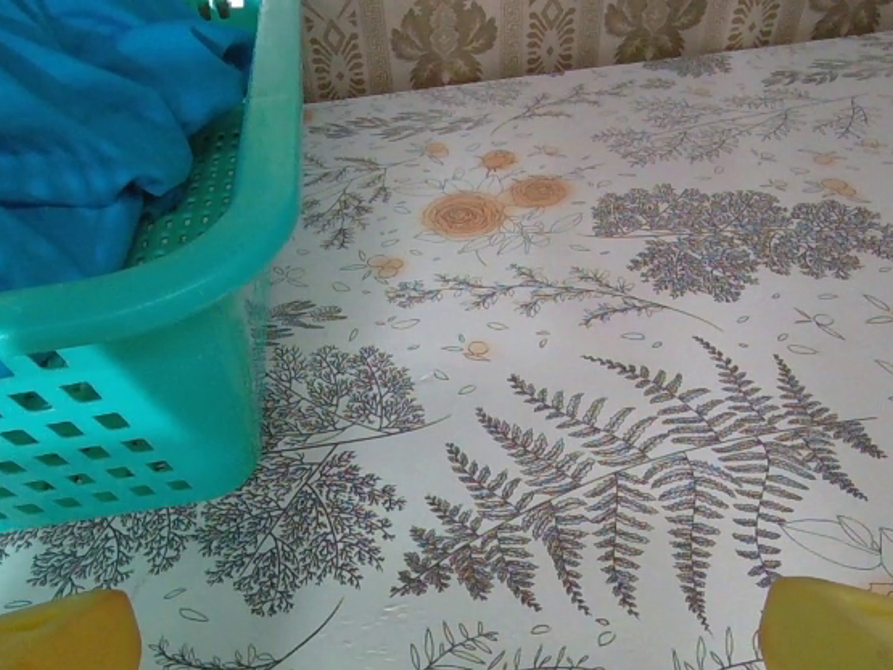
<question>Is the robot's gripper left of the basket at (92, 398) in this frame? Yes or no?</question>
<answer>no</answer>
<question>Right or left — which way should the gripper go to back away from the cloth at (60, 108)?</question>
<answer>right</answer>
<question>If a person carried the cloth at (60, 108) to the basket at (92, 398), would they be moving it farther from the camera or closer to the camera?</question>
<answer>closer</answer>
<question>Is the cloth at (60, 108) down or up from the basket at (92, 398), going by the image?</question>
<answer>up</answer>
